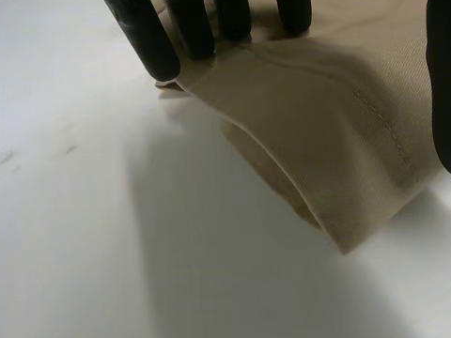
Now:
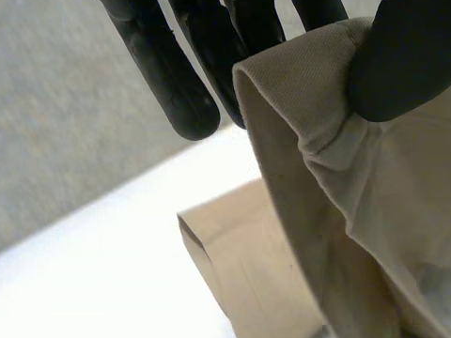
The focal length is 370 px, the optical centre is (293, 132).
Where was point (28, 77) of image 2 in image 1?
out of view
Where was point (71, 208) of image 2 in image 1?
out of view
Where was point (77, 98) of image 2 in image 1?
out of view
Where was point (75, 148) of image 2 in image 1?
out of view
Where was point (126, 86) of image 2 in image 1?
out of view
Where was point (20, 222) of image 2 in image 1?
out of view
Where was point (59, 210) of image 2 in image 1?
out of view
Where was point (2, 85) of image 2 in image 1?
out of view
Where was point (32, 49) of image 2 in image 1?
out of view
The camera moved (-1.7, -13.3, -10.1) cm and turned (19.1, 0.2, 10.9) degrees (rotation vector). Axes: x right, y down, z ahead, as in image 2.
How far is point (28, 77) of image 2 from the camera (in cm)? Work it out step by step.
In image 1: out of view, so can't triangulate
Estimated depth ≈ 67.6 cm
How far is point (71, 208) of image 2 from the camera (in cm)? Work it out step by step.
In image 1: out of view, so can't triangulate
Estimated depth ≈ 74.8 cm
